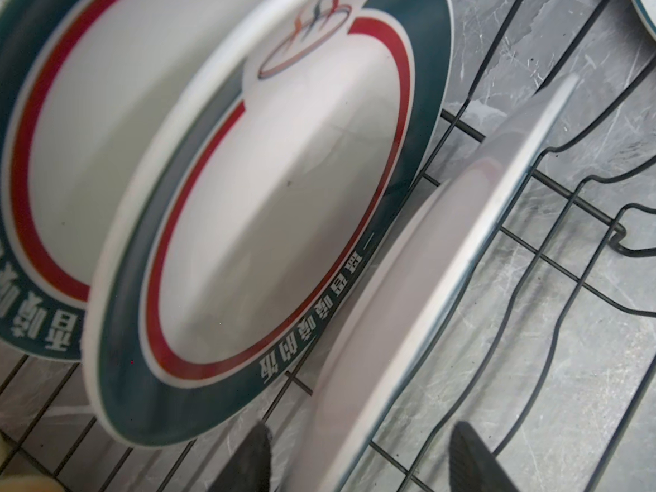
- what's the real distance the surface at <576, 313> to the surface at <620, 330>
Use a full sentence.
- The estimated distance from the surface at <620, 330> to the surface at <576, 313> is 2.7 cm.
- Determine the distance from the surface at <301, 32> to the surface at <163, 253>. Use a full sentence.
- Between the surface at <301, 32> and the surface at <163, 253>, the distance is 6.1 cm.
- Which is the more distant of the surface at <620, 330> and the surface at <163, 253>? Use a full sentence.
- Of the two, the surface at <620, 330> and the surface at <163, 253>, the farther is the surface at <620, 330>.
